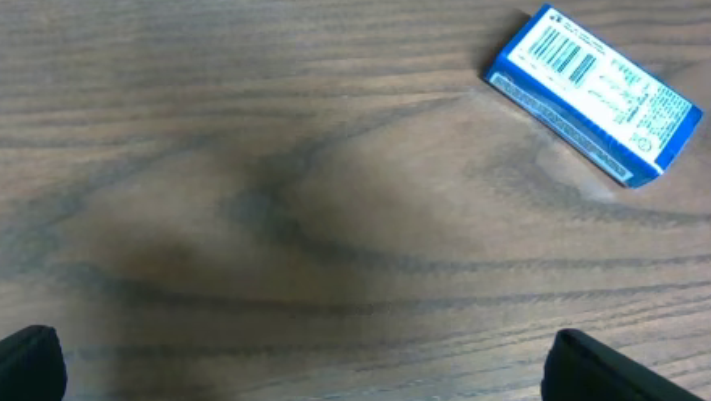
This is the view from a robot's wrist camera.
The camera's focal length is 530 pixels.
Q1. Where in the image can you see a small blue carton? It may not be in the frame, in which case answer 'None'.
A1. (595,96)

